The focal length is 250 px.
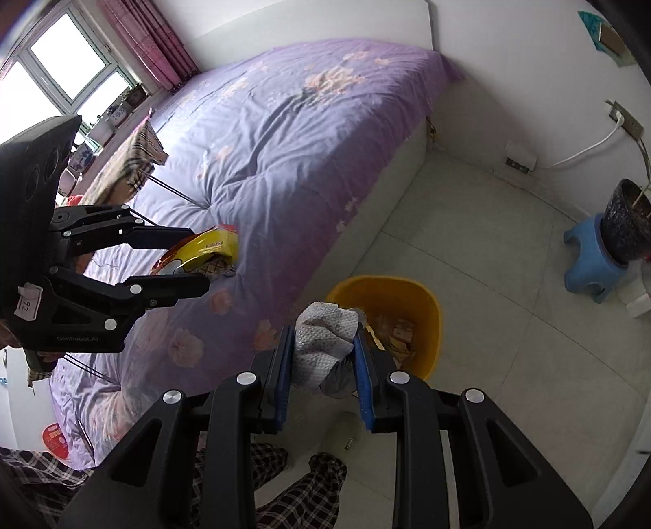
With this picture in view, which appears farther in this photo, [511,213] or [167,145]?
[167,145]

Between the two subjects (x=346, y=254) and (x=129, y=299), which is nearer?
(x=129, y=299)

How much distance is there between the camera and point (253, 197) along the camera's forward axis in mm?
477

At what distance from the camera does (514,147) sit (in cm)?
68.7

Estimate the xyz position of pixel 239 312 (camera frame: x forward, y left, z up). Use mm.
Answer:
(421, 150, -79)

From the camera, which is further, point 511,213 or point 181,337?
point 511,213

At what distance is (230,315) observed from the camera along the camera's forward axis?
41.6 centimetres

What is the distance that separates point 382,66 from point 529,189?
802 mm

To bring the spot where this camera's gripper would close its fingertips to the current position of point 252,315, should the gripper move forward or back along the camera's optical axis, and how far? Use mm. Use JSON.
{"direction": "forward", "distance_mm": 302}

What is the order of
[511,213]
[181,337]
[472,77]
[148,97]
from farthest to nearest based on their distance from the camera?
[148,97]
[511,213]
[472,77]
[181,337]

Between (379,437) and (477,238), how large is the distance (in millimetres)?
770

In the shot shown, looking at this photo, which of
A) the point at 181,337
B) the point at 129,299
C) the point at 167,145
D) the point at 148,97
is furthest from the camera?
the point at 148,97

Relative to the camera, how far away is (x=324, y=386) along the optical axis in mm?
101

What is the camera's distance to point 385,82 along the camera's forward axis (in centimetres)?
52.2

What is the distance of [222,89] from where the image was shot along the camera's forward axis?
97.5cm

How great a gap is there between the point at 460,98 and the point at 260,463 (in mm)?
1389

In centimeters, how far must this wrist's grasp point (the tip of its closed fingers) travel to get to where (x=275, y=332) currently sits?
38.1

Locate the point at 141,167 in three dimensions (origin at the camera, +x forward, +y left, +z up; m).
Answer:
(0.191, 0.187, 0.102)

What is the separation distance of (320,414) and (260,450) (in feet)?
0.763

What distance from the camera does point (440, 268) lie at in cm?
80.3

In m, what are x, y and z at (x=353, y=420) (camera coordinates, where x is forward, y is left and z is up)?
(0.659, -0.088, -0.464)

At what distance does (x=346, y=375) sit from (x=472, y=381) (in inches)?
29.77

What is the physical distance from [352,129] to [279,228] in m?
0.269

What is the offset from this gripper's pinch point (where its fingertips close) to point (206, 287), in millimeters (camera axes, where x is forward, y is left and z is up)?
(15, 75, 24)

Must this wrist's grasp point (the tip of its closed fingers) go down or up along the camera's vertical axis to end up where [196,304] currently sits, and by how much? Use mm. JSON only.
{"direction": "down", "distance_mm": 31}

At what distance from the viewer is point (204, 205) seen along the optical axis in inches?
22.79

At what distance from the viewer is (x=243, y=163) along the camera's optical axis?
55.6 cm
